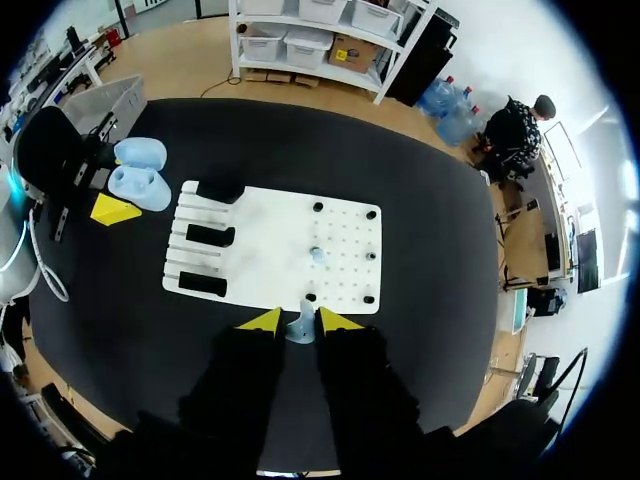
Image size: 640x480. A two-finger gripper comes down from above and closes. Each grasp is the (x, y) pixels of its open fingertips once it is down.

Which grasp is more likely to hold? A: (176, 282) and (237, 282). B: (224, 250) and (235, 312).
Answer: A

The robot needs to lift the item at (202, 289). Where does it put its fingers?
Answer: [[203, 300], [208, 267]]

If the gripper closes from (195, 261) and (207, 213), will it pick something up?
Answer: Yes

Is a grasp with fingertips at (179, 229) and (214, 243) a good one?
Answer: No

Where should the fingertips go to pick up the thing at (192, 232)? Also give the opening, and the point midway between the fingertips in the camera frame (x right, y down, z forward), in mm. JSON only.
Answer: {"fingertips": [[210, 254], [216, 222]], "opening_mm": 41, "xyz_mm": [-118, 7, 247]}

